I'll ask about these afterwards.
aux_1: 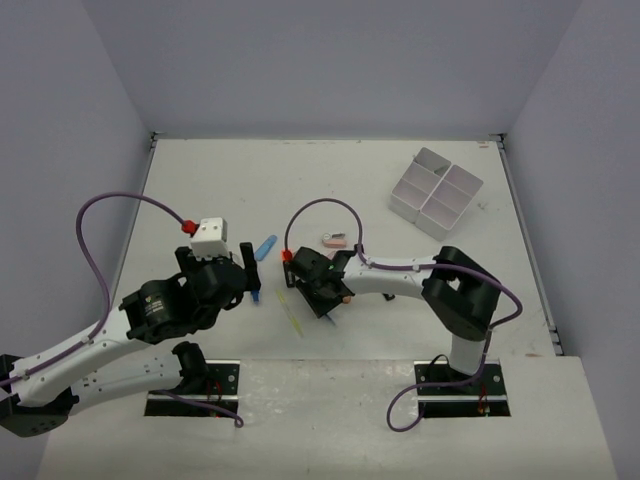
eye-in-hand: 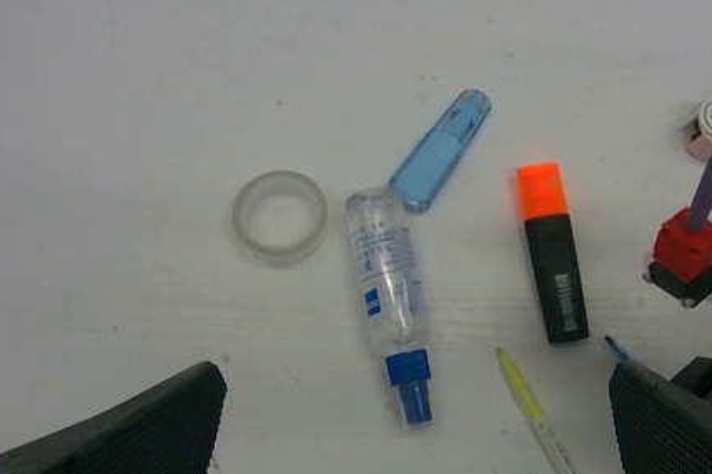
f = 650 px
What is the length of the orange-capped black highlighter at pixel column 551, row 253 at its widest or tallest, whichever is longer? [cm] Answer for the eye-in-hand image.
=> 10.4 cm
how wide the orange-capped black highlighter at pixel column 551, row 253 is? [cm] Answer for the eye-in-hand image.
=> 2.7 cm
